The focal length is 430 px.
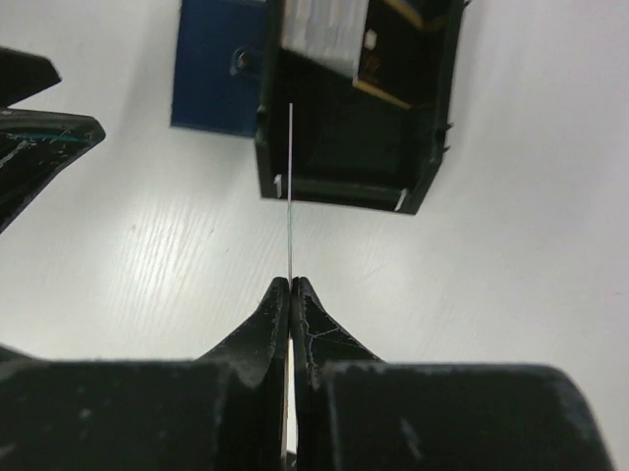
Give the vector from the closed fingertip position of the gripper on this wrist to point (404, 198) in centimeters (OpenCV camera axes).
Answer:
(7.4, -4.4, 16.6)

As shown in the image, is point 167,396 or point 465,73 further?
point 465,73

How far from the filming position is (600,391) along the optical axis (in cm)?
37.7

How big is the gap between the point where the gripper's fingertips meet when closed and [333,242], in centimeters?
21.3

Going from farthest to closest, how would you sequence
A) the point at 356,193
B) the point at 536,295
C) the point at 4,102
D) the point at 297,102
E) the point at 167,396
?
the point at 536,295 → the point at 297,102 → the point at 356,193 → the point at 4,102 → the point at 167,396

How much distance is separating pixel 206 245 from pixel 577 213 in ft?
1.010

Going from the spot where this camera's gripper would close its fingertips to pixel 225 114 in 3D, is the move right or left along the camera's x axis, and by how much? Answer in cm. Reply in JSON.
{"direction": "left", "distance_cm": 6.1}

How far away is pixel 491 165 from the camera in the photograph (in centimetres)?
34.9

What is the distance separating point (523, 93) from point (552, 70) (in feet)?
0.090

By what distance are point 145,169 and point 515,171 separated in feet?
0.999

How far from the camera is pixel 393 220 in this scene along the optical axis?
35.6 cm

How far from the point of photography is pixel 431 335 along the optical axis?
0.372 metres

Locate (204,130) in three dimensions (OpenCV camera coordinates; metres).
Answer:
(-0.087, -0.083, 0.332)

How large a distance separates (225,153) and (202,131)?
0.026 metres

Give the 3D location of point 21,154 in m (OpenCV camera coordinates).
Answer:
(-0.125, -0.035, 0.174)

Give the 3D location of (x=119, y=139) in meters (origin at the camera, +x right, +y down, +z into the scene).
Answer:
(-0.164, -0.081, 0.349)

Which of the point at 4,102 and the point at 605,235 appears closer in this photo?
the point at 4,102

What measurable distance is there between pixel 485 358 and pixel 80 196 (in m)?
0.378

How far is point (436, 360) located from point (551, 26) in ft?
0.931

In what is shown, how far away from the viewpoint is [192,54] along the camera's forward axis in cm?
32.4

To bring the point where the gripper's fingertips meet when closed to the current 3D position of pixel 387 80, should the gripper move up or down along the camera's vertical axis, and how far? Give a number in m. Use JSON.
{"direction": "up", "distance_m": 0.121}

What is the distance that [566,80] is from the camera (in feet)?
1.109

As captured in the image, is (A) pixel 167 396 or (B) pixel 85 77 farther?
(B) pixel 85 77

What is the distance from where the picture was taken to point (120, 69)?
13.39 inches

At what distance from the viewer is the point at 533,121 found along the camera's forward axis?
343 millimetres

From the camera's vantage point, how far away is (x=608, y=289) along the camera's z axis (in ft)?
1.191

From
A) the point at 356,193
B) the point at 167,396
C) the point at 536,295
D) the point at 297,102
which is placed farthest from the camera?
the point at 536,295
